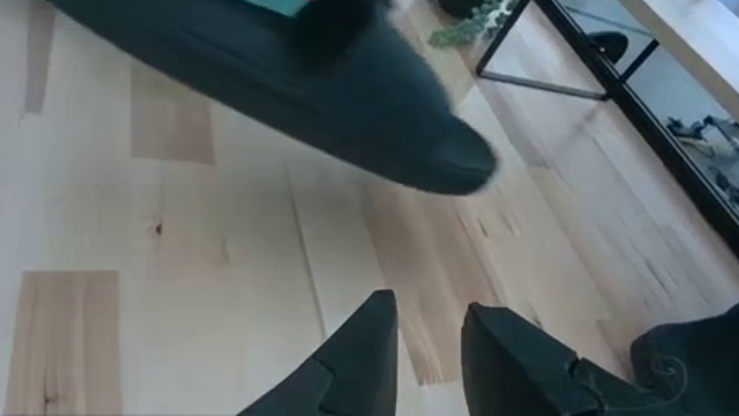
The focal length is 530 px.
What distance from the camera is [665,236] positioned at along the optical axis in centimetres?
47.5

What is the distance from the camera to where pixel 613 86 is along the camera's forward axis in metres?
0.640

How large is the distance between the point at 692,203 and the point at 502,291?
33.0 centimetres

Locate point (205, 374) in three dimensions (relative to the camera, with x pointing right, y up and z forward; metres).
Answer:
(-0.072, -0.073, 0.230)

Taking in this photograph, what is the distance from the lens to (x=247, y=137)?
0.340 metres

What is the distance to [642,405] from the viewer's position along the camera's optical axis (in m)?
0.060

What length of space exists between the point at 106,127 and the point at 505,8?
17.68 inches

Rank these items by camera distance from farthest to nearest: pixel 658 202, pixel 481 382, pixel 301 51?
pixel 658 202 → pixel 301 51 → pixel 481 382

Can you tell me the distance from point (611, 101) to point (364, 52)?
1.633ft

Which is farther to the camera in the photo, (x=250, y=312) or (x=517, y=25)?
(x=517, y=25)

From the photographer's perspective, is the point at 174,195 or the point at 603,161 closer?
the point at 174,195

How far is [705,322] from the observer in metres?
0.364

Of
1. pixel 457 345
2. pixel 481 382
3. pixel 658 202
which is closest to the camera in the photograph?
pixel 481 382

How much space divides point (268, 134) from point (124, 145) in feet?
0.296

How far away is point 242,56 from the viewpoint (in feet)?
0.748

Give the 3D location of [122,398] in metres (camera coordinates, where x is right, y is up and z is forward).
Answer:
(-0.099, -0.077, 0.211)

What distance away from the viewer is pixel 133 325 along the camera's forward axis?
23.2 centimetres

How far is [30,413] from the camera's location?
0.640 ft

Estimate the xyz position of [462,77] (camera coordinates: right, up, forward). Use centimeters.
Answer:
(9.1, 12.8, 51.7)

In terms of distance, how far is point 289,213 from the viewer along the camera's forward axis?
1.021 ft

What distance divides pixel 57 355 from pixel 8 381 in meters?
0.018

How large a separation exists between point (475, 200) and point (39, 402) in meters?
0.293
